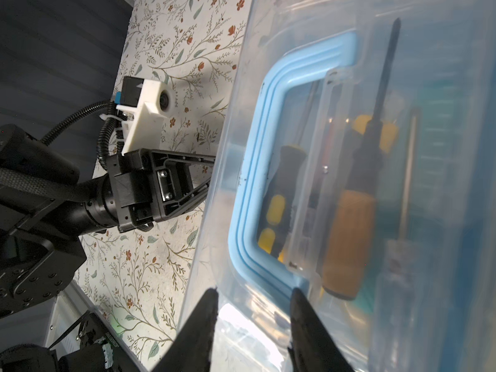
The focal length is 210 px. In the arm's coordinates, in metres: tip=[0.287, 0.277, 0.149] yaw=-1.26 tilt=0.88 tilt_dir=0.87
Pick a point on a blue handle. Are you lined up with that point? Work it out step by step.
Blue handle: at (303, 66)
Going straight down, the gripper lands at: (267, 293)
Gap right in the picture ≈ 0.029 m
Gap up in the picture ≈ 0.110 m
Picture right, in the arm's axes = (cos(yaw), sin(yaw)) = (cos(-1.26), sin(-1.26)) = (0.306, -0.952)
Picture up, in the arm's axes = (-sin(yaw), cos(yaw)) = (0.952, 0.306)
Move = gap right · picture right + gap up · picture up = 0.029 · (0.306, -0.952) + 0.110 · (0.952, 0.306) = (0.114, 0.006) m
Goal = tip + move = (0.287, 0.277) + (0.114, 0.006) = (0.401, 0.283) m
Length of the move = √(0.114² + 0.006²) = 0.114 m
Lined up (within 0.02 m)? 0.114 ≥ 0.02, so no
